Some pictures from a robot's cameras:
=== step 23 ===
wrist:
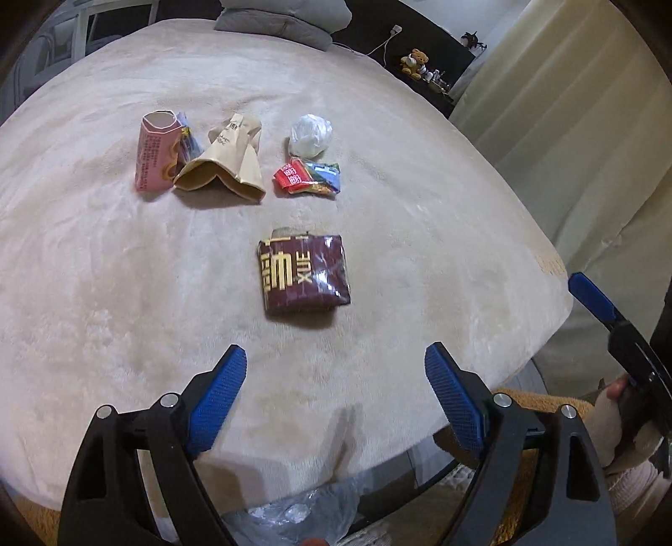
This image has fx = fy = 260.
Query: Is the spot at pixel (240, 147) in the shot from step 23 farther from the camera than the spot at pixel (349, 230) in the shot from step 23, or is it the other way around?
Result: The spot at pixel (349, 230) in the shot from step 23 is further.
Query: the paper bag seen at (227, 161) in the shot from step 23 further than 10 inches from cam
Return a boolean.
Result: False
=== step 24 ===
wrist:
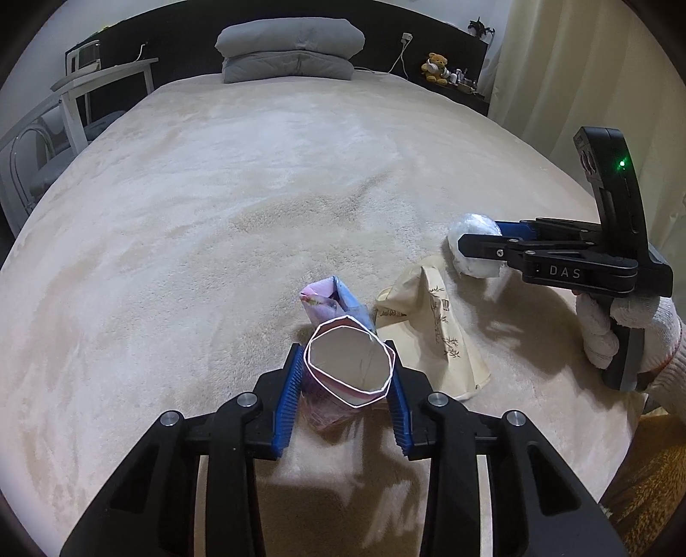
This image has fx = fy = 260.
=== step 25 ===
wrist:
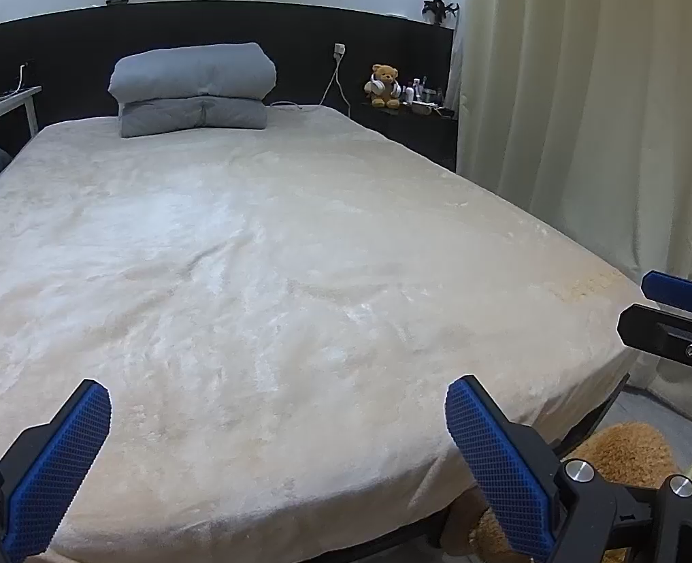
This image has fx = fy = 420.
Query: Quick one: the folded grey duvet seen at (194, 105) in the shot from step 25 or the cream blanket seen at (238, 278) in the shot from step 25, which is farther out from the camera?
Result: The folded grey duvet is more distant.
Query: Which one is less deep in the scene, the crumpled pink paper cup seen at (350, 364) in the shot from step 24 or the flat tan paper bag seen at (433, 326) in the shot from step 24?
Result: That's the crumpled pink paper cup.
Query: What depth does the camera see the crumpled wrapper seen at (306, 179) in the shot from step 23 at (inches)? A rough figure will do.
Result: Depth: 9 inches.
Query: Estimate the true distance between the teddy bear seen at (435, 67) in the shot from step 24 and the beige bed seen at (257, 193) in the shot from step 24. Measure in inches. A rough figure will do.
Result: roughly 76 inches
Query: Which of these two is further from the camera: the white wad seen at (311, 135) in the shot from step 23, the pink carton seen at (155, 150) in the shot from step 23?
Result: The white wad, it's more distant.
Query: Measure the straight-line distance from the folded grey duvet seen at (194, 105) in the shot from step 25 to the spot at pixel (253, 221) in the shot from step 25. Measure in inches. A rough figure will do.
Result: Roughly 39 inches in a straight line.
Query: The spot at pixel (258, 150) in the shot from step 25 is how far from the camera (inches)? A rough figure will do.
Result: It's about 52 inches away.
